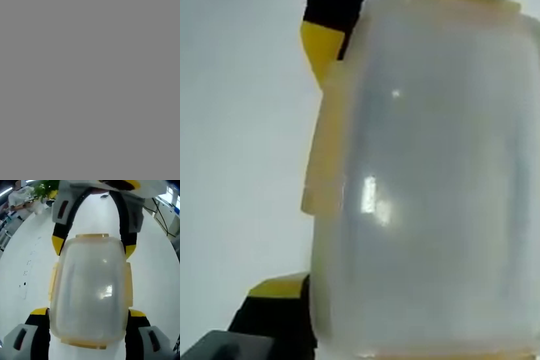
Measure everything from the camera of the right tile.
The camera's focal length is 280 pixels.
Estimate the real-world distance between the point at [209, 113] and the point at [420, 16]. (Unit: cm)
16.9
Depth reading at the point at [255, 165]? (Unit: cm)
18.1
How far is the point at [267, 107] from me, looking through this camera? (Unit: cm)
18.9
